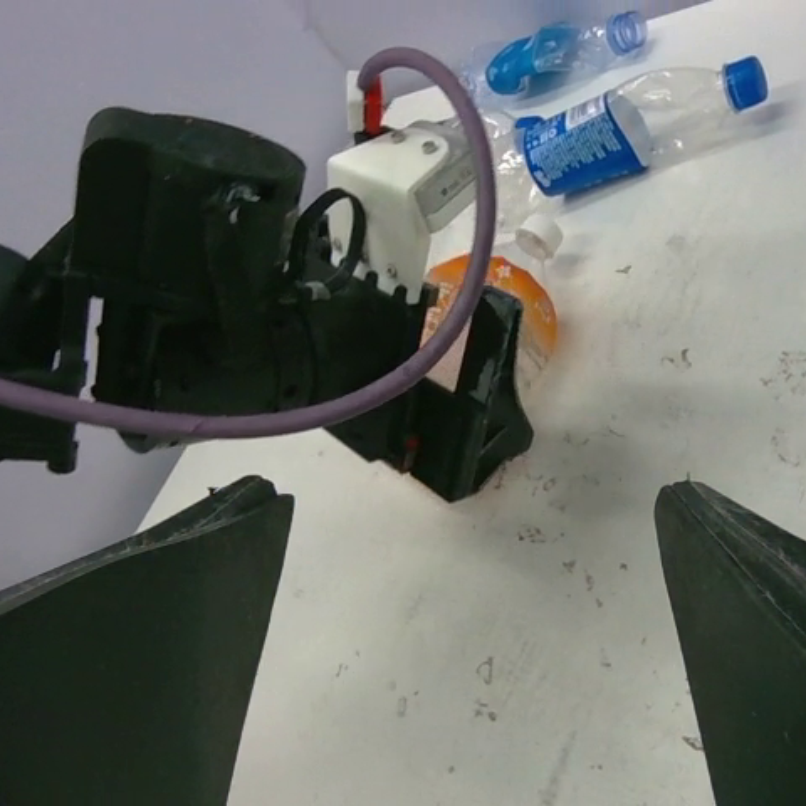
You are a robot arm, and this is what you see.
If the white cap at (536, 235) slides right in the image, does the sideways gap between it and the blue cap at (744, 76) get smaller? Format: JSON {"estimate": "yes"}
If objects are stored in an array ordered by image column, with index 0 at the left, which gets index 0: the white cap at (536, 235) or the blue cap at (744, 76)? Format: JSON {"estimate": "the white cap"}
